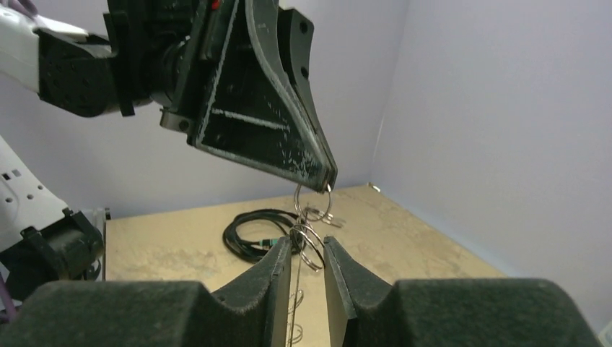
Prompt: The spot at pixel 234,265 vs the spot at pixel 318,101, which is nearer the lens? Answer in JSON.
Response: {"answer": "spot at pixel 234,265"}

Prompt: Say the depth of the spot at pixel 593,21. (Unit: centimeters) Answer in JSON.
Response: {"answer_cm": 52.1}

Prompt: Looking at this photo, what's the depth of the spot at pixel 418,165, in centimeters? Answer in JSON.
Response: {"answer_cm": 86.0}

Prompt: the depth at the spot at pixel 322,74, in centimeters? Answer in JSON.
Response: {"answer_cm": 79.8}

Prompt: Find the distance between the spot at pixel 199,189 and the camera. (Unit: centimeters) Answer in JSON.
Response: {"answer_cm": 74.9}

